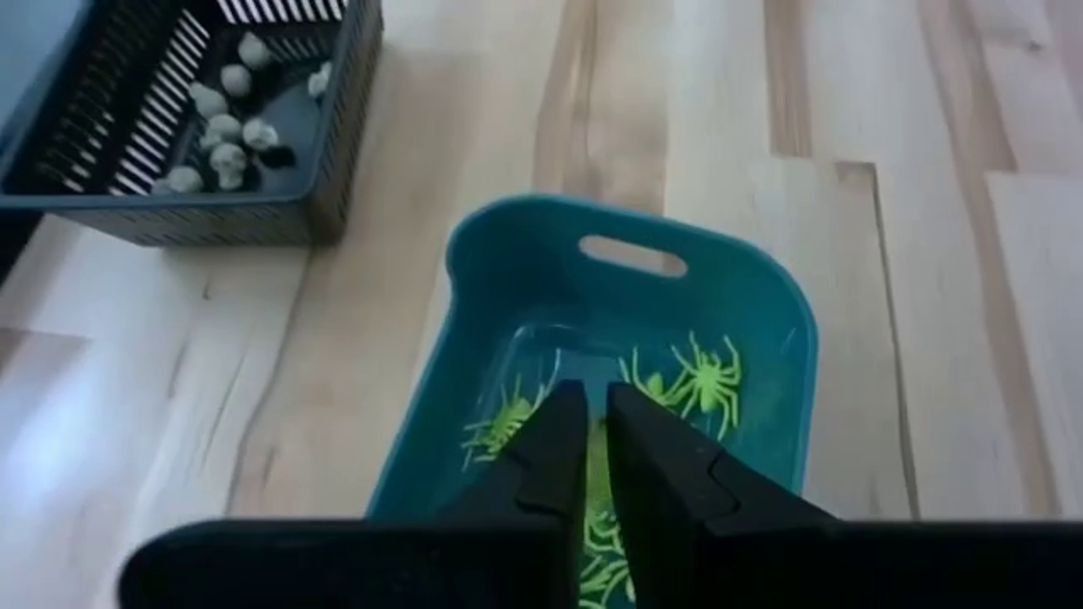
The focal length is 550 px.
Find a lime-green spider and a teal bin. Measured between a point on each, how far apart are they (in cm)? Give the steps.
Lime-green spider: pixel (713, 381), depth: about 18.0 cm
Teal bin: pixel (562, 315), depth: about 19.9 cm
Offset in the image plane: about 5.3 cm
Depth offset = 19.9 - 18.0 = 1.9 cm
Total distance = sqrt(offset in the image plane^2 + depth offset^2) = sqrt(5.3^2 + 1.9^2) = 5.6 cm
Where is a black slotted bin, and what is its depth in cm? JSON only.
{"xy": [114, 129], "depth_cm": 22.0}
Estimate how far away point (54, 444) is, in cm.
19.9
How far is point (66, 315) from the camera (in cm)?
22.0
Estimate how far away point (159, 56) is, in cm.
24.3
